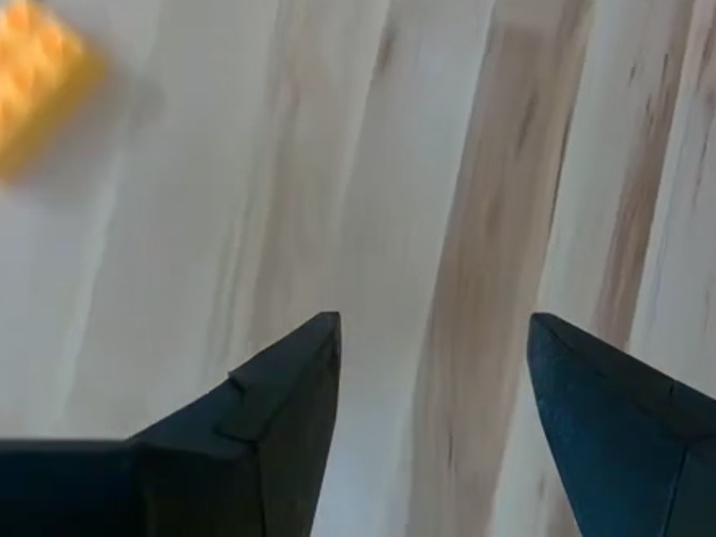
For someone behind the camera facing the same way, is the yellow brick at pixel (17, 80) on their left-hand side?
yes
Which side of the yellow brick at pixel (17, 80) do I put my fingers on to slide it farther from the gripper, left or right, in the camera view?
right
